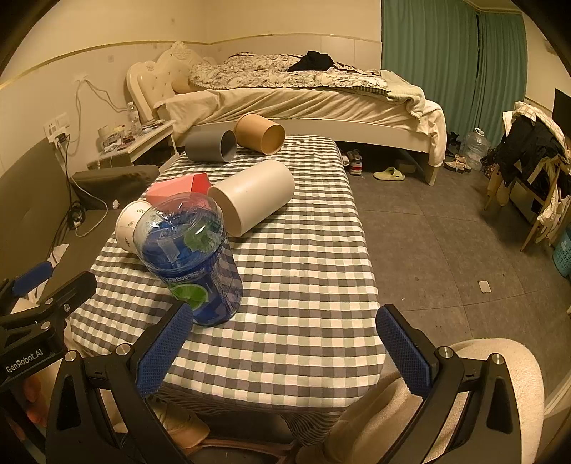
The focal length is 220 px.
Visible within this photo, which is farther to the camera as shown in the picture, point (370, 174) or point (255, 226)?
point (370, 174)

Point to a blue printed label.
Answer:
(212, 291)

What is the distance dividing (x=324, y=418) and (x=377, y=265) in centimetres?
79.0

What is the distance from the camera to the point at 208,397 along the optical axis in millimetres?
143

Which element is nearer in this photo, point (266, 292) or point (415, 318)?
point (266, 292)

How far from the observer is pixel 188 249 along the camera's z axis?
0.132 m

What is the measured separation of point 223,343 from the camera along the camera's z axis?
0.178 meters

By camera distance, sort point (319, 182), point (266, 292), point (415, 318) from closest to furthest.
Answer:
point (266, 292) → point (319, 182) → point (415, 318)

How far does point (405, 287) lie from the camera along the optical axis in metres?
0.770

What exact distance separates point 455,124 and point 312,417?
3603 millimetres

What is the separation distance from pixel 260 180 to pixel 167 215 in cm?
13.6

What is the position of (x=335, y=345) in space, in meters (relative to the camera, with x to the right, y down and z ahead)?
(0.044, 0.092, 0.173)

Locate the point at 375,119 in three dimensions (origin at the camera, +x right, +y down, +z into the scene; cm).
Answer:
(53.9, -72.0, 109.0)

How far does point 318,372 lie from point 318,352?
0.061 ft

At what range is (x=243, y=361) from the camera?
0.543ft

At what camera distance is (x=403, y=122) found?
41.76 inches

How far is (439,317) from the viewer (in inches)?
25.76

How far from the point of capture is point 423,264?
2.754ft
